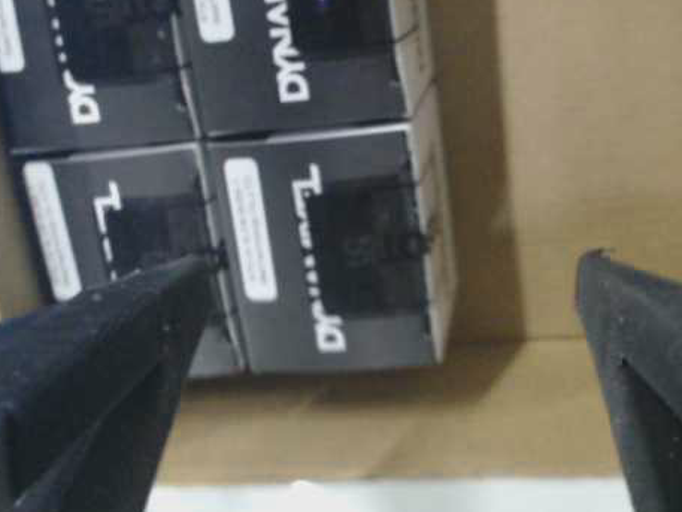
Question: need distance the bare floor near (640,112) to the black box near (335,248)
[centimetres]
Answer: 9.2

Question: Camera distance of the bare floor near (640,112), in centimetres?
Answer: 25.4

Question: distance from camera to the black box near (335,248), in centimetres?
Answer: 22.9

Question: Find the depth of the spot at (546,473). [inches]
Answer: 8.7

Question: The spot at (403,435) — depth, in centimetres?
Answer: 24.5

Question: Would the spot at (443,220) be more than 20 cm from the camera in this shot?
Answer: Yes

